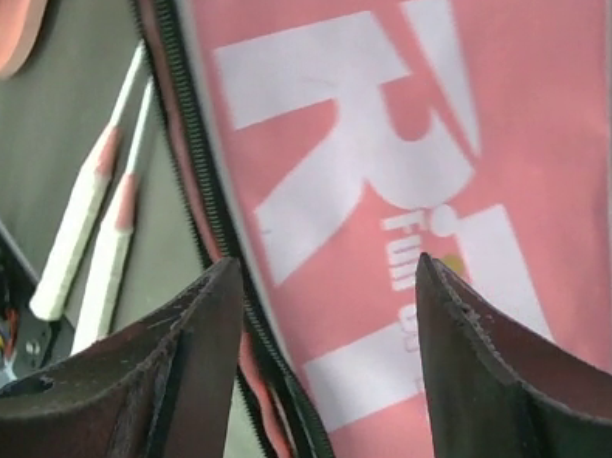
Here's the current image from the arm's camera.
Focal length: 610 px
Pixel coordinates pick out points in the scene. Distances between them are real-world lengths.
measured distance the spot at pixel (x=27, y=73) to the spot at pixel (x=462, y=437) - 62 cm
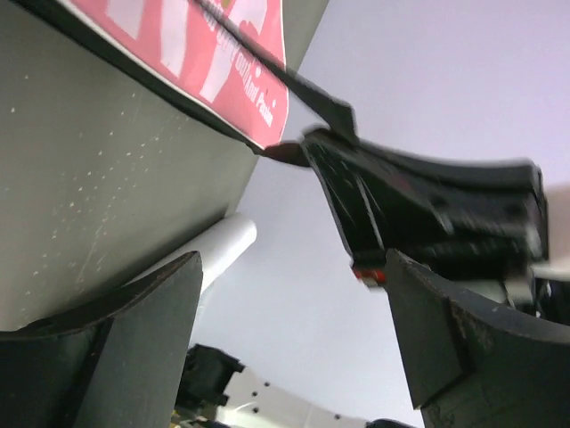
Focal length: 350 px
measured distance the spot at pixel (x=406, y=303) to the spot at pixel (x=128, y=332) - 9 cm
